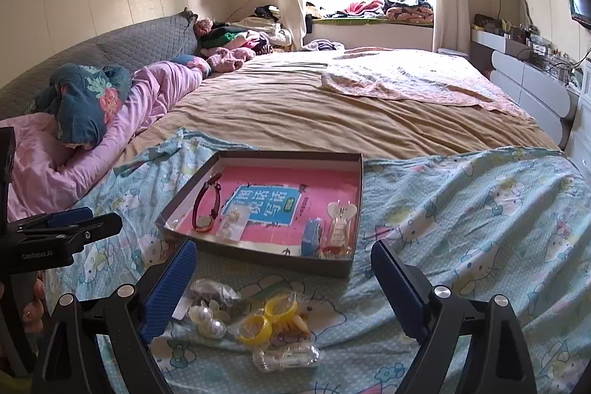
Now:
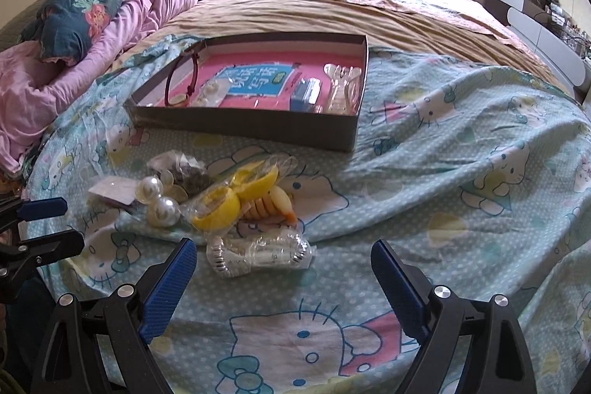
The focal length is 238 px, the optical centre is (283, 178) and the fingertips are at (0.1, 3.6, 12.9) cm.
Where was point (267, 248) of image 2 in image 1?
[293, 355]
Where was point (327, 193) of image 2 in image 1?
[331, 313]
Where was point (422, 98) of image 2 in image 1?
[406, 220]
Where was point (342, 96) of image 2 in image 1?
[341, 228]
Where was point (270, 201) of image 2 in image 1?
[292, 322]
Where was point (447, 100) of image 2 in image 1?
[428, 215]
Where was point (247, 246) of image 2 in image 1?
[280, 355]
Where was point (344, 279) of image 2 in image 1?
[343, 369]
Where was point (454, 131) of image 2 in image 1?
[431, 247]
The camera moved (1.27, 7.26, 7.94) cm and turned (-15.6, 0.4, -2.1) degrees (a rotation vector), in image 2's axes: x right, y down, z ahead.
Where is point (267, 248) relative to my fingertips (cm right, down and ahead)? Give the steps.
In image 1: (293, 355)
Lens distortion: too large to triangulate
Estimated depth ≈ 13.6 cm
Right of the camera = (x - centre x) * depth / focal length = (267 - 283) * 13.6 / 238 = -0.9 cm
Down from the camera = (y - centre y) * depth / focal length = (248 - 178) * 13.6 / 238 = 4.0 cm
From the fingertips = (right, down, depth) - fingertips = (-0.9, 4.0, 13.6) - (0.1, 3.6, 12.9) = (-1.0, 0.4, 0.7) cm
If I closed now, would that point be between the fingertips? maybe
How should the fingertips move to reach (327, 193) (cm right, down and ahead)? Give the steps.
In image 1: (331, 313)
Lens distortion: too large to triangulate
Estimated depth ≈ 18.4 cm
Right of the camera = (x - centre x) * depth / focal length = (327 - 283) * 18.4 / 238 = 3.4 cm
Down from the camera = (y - centre y) * depth / focal length = (193 - 178) * 18.4 / 238 = 1.2 cm
From the fingertips = (right, down, depth) - fingertips = (3.4, 1.2, 18.4) - (0.1, 3.6, 12.9) = (3.3, -2.4, 5.5) cm
If I closed now, would that point be between the fingertips? no
